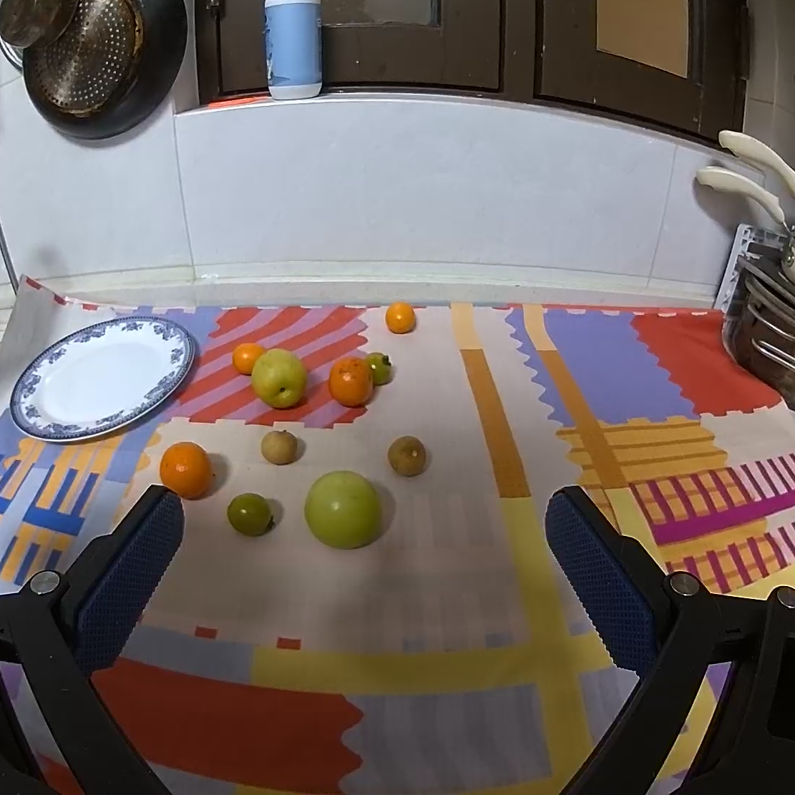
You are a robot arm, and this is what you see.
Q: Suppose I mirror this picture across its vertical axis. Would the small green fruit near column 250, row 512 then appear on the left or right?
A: right
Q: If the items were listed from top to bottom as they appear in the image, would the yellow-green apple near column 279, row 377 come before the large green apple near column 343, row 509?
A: yes
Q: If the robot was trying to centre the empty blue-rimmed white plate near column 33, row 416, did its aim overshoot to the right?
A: yes
